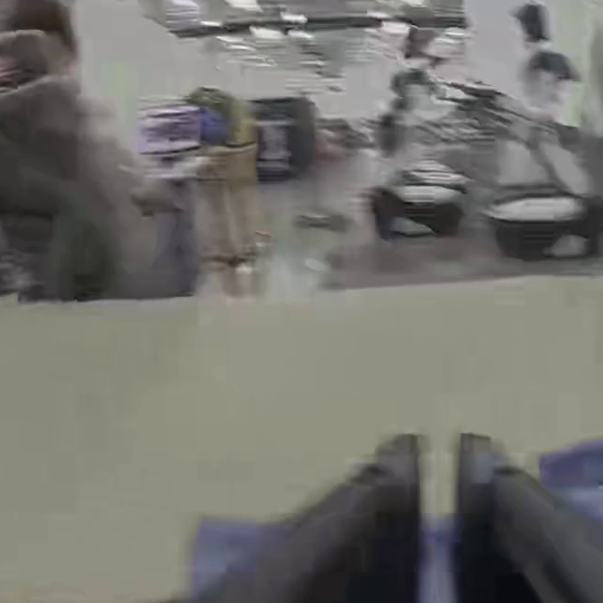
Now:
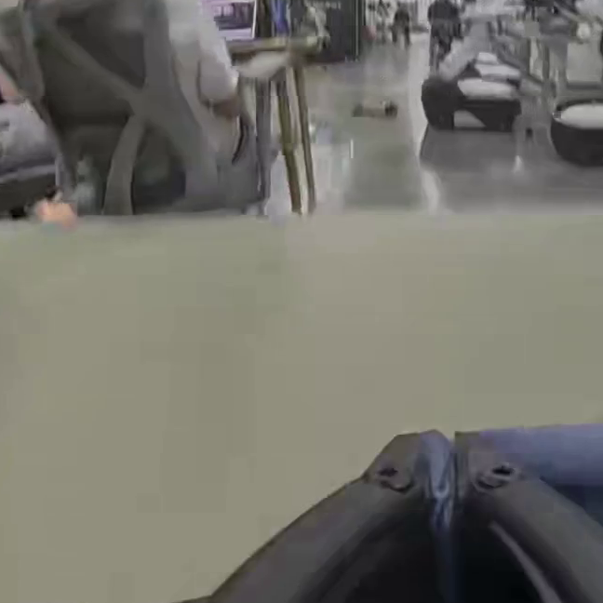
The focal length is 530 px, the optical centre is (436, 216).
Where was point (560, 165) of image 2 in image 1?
[501, 260]
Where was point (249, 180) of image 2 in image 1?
[178, 278]
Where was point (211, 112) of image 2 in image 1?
[138, 209]
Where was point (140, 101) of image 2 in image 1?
[70, 196]
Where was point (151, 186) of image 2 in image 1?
[83, 276]
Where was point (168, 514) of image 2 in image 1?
[40, 513]
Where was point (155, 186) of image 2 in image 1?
[87, 276]
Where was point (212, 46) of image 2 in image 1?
[129, 143]
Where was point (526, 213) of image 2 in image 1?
[421, 287]
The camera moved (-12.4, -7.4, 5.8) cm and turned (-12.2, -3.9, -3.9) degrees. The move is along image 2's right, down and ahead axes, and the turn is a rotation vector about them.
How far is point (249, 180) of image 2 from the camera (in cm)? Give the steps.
Same point in image 1: (178, 278)
Lens distortion: too large to triangulate
Estimated depth ≈ 126.1 cm
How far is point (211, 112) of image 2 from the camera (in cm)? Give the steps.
Same point in image 1: (138, 209)
Lens distortion: too large to triangulate
Estimated depth ≈ 105.6 cm
